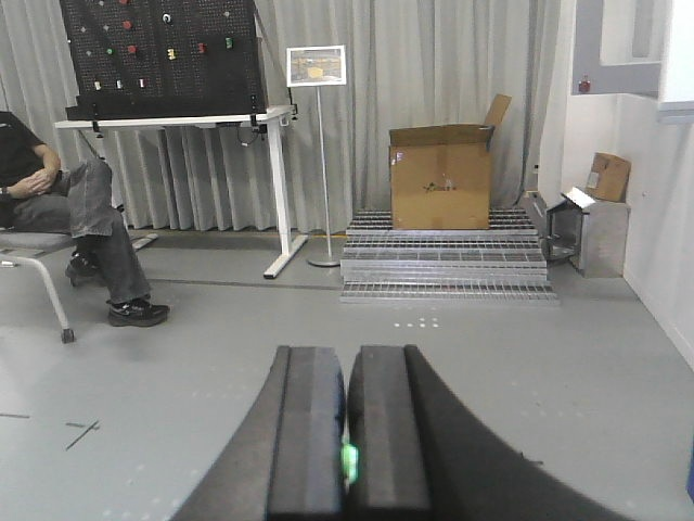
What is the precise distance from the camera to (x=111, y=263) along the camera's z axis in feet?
7.369

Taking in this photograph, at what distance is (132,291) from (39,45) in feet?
6.786

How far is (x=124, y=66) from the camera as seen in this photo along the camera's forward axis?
265.3 centimetres

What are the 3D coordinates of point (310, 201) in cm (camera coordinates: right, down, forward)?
(-23.2, -26.7, 342.1)

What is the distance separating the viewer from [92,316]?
2491mm

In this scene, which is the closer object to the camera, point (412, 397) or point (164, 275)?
point (412, 397)

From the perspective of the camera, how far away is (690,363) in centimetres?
185.5

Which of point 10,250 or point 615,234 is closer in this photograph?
point 10,250

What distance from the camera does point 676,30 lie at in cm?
101.2

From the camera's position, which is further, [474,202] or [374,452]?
[474,202]

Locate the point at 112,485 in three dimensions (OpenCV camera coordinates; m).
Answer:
(-0.633, 0.655, 1.456)

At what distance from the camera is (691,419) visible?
1578mm

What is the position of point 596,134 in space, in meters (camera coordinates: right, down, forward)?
(1.351, -0.590, 2.919)

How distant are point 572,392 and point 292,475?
74.08 inches

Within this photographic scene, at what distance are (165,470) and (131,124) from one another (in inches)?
71.32

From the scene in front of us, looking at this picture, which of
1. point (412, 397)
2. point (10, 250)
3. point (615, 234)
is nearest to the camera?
point (412, 397)

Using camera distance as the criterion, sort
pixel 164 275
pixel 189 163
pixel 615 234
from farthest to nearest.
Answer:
pixel 189 163, pixel 164 275, pixel 615 234

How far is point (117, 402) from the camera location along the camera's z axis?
6.004ft

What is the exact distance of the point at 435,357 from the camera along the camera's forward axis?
6.486 ft

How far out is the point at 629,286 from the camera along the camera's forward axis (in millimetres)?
2510

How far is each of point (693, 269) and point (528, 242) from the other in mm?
873

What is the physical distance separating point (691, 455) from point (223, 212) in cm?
284.8

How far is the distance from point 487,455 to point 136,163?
3.847 metres
